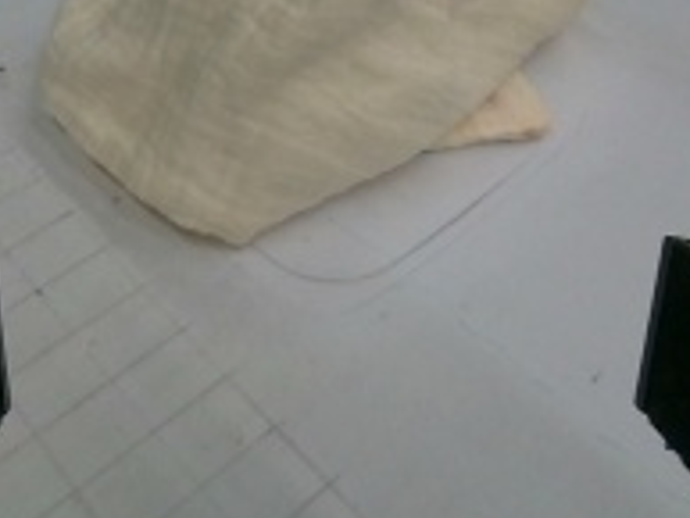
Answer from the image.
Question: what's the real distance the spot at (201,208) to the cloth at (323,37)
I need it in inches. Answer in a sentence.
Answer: The segment joining the spot at (201,208) and the cloth at (323,37) has a length of 2.3 inches.

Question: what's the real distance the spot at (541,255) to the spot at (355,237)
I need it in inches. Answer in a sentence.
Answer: The segment joining the spot at (541,255) and the spot at (355,237) has a length of 2.1 inches.

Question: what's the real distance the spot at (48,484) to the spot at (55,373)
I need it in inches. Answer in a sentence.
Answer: The segment joining the spot at (48,484) and the spot at (55,373) has a length of 1.2 inches.

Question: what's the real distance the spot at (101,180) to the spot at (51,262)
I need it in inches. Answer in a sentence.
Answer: The segment joining the spot at (101,180) and the spot at (51,262) has a length of 1.4 inches.

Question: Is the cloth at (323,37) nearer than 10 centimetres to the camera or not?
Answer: no

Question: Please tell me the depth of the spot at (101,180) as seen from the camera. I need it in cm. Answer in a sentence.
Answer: Along the camera's viewing axis, the spot at (101,180) is 24.4 centimetres out.

